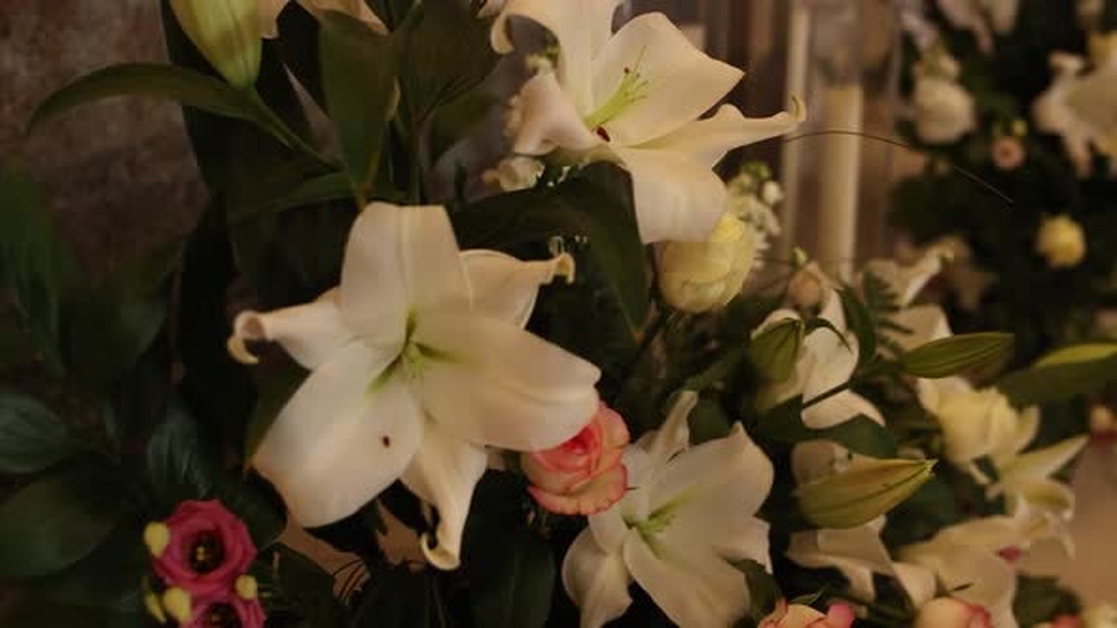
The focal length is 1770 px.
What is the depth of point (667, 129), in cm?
93.4
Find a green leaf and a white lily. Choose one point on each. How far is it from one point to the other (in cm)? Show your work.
Green leaf: pixel (150, 87), depth ≈ 84.9 cm
White lily: pixel (415, 373), depth ≈ 86.2 cm
Difference in the image plane ≈ 18.6 cm
Depth difference = 86.2 − 84.9 = 1.3 cm
Total distance = √(difference in the image plane² + depth difference²) = √(18.6² + 1.3²) = 18.6 cm
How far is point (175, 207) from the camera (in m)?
1.262
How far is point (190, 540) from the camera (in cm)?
84.0
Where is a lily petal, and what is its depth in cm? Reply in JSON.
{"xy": [502, 383], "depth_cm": 84.3}
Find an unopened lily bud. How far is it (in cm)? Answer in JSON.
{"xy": [862, 492], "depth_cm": 100.2}
